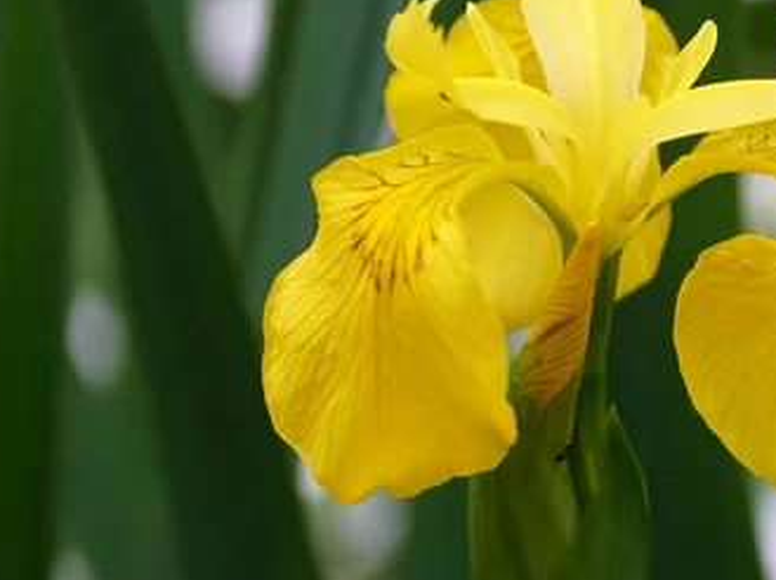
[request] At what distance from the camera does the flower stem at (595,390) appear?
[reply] The flower stem at (595,390) lies at roughly 0.295 m from the camera.
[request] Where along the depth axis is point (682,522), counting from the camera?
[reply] Relative to the camera, point (682,522) sits at a depth of 0.376 m.
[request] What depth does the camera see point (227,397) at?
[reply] The range from the camera to point (227,397) is 0.337 m.
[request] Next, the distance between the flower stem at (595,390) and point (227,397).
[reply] As the crow flies, the flower stem at (595,390) to point (227,397) is 0.066 m.
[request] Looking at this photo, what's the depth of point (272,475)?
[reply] The z-distance from the camera to point (272,475) is 0.345 m.
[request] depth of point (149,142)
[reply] In camera coordinates, point (149,142) has a depth of 0.329 m.
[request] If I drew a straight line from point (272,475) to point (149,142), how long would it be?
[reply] From point (272,475) to point (149,142) it is 0.050 m.
